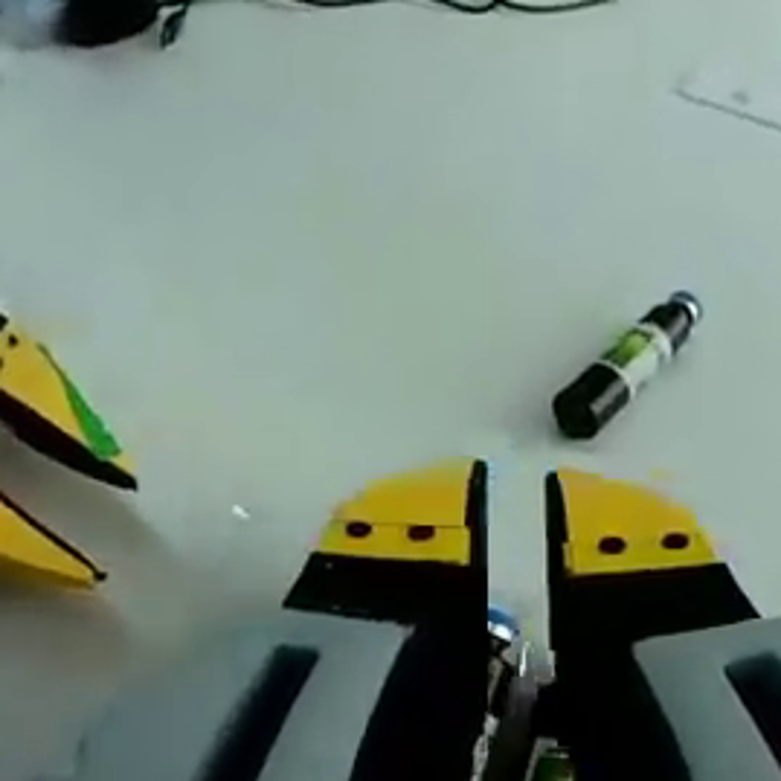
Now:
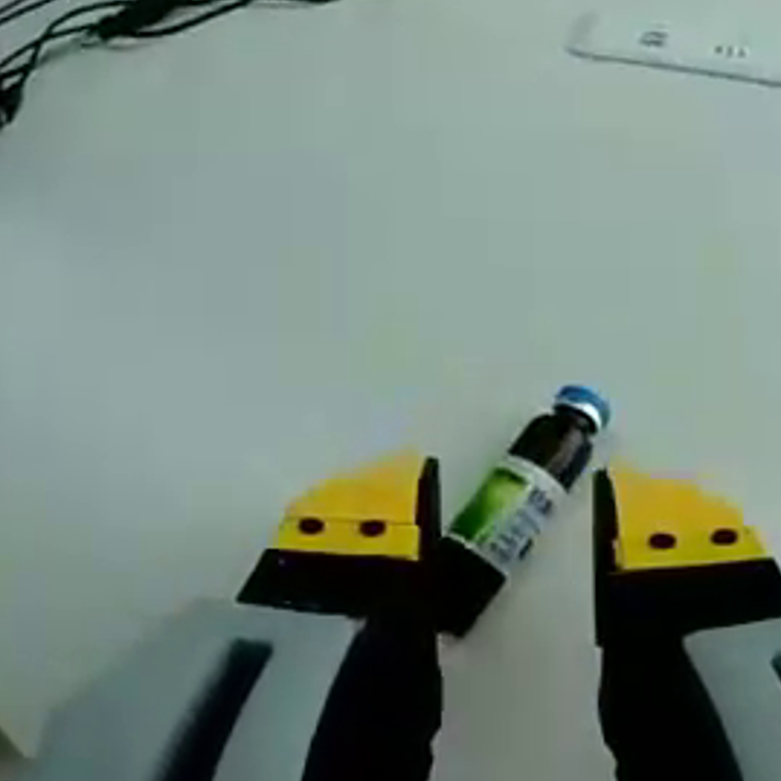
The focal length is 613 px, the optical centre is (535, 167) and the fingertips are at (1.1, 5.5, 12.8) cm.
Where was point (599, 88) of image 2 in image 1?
[693, 130]
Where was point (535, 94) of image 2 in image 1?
[638, 127]
